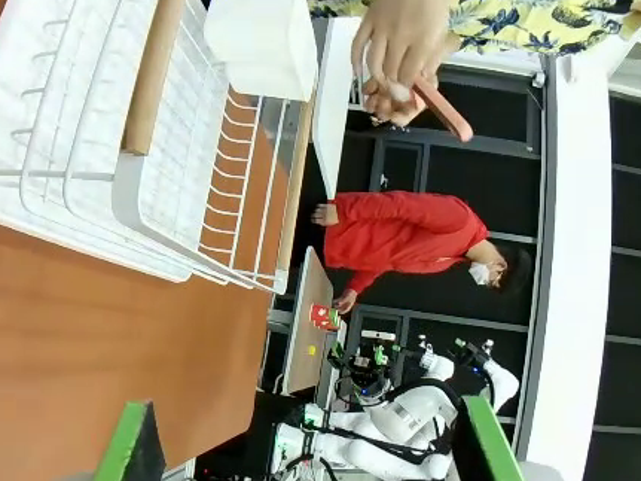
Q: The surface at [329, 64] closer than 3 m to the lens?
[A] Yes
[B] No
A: [A]
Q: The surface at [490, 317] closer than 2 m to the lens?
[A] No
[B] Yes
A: [A]
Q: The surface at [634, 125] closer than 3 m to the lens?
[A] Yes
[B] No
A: [B]
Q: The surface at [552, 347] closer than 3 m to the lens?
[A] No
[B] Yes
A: [A]
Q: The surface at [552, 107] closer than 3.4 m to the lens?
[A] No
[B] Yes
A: [A]
